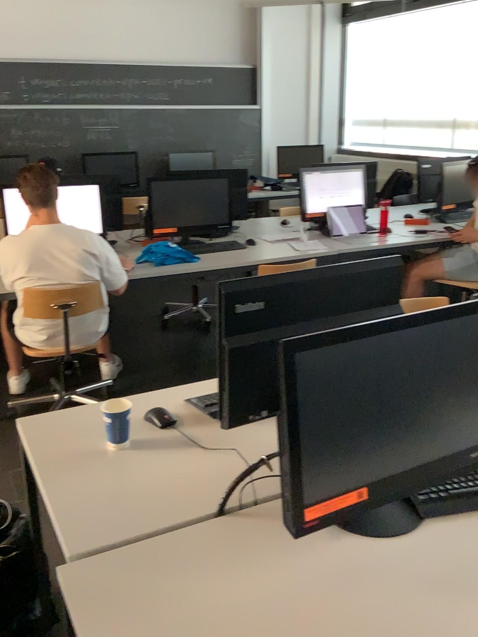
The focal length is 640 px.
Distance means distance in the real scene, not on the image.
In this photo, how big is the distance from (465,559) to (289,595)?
1.22 ft

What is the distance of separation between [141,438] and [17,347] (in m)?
1.82

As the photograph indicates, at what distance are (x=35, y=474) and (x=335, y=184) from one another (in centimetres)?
361

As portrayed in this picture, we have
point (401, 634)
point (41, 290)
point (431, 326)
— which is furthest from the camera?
point (41, 290)

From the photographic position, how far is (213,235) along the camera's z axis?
4.38 metres

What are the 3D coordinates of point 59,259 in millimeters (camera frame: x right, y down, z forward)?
(-847, -278, 3063)

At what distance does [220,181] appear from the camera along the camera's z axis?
4.67 meters

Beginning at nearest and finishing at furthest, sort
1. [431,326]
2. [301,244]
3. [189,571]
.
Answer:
[189,571], [431,326], [301,244]

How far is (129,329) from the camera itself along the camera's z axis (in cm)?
481

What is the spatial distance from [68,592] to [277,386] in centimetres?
54

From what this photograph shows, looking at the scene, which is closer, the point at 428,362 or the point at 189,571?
the point at 189,571

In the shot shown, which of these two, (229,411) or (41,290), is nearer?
(229,411)

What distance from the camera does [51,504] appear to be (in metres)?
1.47

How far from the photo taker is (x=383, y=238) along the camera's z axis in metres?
4.44

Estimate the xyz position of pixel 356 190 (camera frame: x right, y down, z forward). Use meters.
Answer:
(0.88, -0.96, 4.80)

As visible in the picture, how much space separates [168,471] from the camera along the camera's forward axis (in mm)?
1618

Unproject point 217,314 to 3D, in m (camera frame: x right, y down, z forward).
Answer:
(-0.05, -0.01, 1.56)

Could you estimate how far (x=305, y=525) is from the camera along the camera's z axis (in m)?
1.28

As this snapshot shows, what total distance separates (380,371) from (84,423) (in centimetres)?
93

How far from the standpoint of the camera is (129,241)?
457 cm

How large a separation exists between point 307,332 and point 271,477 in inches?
18.5

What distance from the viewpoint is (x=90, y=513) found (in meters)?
1.43

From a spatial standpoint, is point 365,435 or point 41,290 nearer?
point 365,435
